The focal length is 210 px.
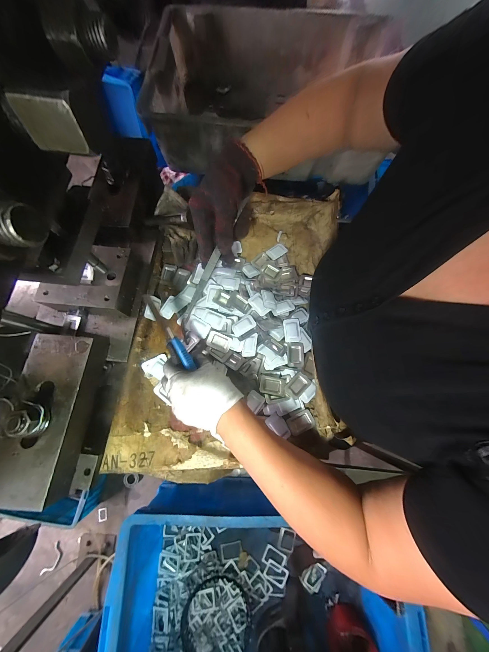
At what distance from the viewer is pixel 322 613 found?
44.4cm

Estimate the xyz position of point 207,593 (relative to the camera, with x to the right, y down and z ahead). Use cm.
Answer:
(-8.0, 58.5, 45.6)

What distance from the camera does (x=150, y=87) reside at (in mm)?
470

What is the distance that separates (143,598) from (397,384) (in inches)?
25.71

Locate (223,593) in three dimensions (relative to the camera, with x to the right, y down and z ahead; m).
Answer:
(-0.045, 0.580, 0.453)

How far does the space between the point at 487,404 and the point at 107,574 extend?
1445 mm

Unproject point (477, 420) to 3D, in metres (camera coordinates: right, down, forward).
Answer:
(0.163, 0.066, 0.146)

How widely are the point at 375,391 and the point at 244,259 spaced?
29.8 cm

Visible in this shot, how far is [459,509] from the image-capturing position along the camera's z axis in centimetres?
15.5

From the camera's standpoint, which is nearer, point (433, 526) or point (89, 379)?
point (433, 526)

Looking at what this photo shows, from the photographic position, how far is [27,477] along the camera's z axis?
0.24 m

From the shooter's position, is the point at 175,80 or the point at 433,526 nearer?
the point at 433,526

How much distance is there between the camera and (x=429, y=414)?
0.559 feet

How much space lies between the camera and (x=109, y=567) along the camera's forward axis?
0.90 m

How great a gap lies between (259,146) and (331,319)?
0.893ft

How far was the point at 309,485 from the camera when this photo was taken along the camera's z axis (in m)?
0.22

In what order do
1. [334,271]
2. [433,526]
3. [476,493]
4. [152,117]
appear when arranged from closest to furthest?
[476,493]
[433,526]
[334,271]
[152,117]

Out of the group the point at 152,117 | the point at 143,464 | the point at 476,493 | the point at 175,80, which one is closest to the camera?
the point at 476,493

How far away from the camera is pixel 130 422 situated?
12.17 inches

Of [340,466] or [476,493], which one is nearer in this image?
[476,493]

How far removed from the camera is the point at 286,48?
0.56 metres

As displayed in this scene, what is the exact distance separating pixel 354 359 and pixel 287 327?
0.444 ft

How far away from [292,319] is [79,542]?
1410 mm
